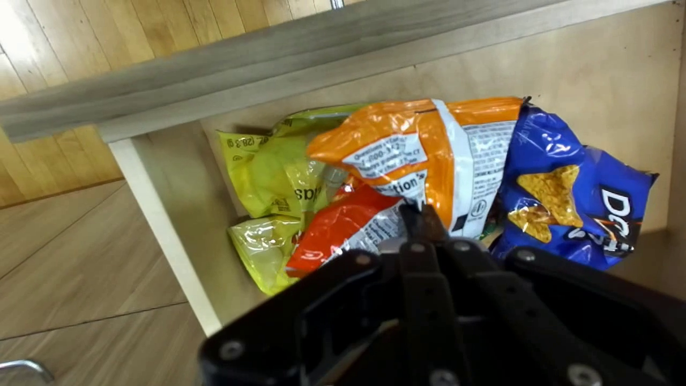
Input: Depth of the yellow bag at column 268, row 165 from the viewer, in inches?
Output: Maybe 10.3 inches.
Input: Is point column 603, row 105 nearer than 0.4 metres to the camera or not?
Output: yes
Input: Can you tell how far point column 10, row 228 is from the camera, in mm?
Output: It's roughly 844 millimetres from the lens.
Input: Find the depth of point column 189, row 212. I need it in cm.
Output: Estimated at 25.1 centimetres.
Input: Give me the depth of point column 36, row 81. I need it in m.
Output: That's 1.021 metres.
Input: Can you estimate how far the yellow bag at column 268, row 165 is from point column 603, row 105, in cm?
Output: Around 23.7 centimetres, point to point.
